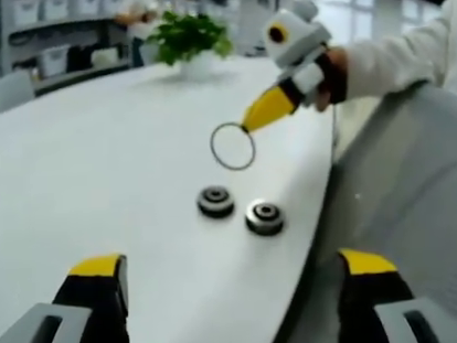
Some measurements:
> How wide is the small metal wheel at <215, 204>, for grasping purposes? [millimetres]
About 41 millimeters
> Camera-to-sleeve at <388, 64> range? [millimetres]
About 246 millimeters
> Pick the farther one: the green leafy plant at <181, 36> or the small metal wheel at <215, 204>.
The green leafy plant
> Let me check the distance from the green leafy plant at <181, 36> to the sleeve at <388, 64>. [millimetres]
About 779 millimeters
